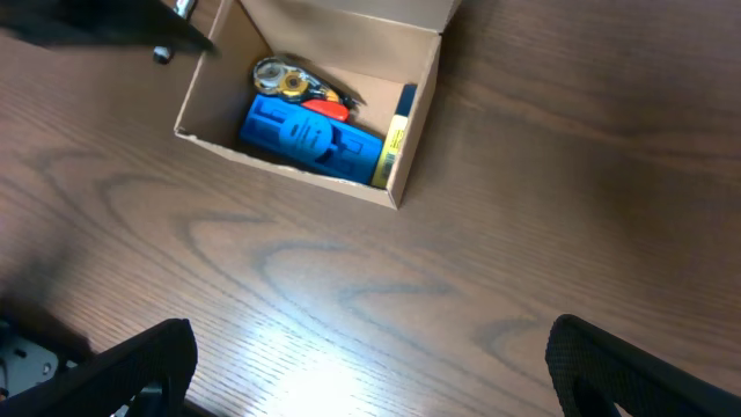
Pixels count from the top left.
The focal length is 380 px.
my fingertips and the red highlighter at column 325, row 108: how far apart? Round it. Answer: Roughly 12 inches
So is the blue whiteboard duster at column 284, row 127 left of the fingers, or right of them? Answer: Left
Quick sanity check: is the box at column 368, row 41 closer than 26 inches to the end effector tips? Answer: Yes
What's the along-axis gap between the gripper tips and the blue whiteboard duster at column 284, row 127? Round it. Answer: Roughly 12 inches
